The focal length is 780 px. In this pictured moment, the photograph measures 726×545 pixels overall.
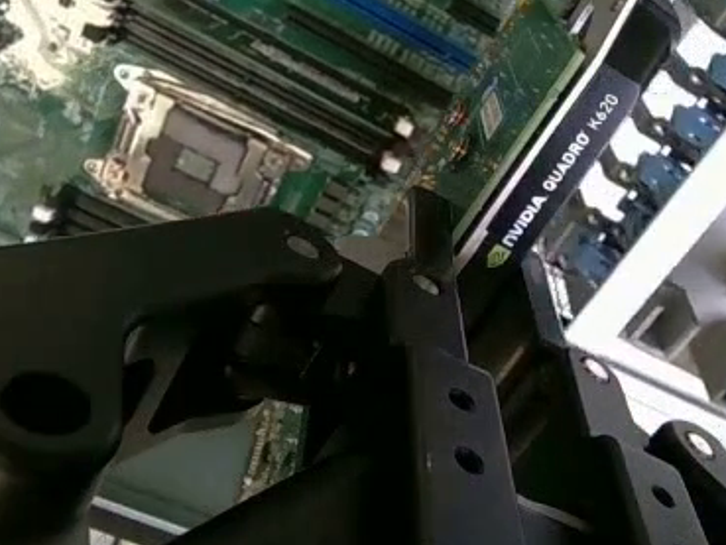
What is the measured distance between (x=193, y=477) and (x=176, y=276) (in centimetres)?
29.8

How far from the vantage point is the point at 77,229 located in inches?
17.15

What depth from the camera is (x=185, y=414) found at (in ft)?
0.33

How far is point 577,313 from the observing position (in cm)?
26.3

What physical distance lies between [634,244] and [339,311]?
16.2 centimetres

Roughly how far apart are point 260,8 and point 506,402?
0.28m

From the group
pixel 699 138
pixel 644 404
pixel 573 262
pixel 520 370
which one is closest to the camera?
pixel 520 370

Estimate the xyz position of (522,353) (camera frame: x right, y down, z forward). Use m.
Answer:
(0.027, 0.014, 0.131)

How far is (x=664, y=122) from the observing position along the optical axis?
0.860ft

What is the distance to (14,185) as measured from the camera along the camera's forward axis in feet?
1.40

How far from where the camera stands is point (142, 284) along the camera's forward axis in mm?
90

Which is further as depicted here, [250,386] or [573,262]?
[573,262]

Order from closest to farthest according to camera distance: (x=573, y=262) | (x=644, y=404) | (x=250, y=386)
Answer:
(x=250, y=386) < (x=573, y=262) < (x=644, y=404)

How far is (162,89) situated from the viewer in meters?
0.39

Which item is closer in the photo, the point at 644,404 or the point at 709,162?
the point at 709,162

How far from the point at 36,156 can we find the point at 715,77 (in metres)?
0.33

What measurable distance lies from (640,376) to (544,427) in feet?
1.32

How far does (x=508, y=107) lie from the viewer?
0.14 metres

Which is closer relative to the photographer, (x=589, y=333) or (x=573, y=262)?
(x=589, y=333)

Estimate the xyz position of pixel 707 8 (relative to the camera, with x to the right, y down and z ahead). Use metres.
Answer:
(0.118, -0.091, 0.257)

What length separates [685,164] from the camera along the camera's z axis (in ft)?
0.84

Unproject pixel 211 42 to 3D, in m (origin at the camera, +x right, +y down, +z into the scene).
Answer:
(-0.071, -0.108, 0.375)
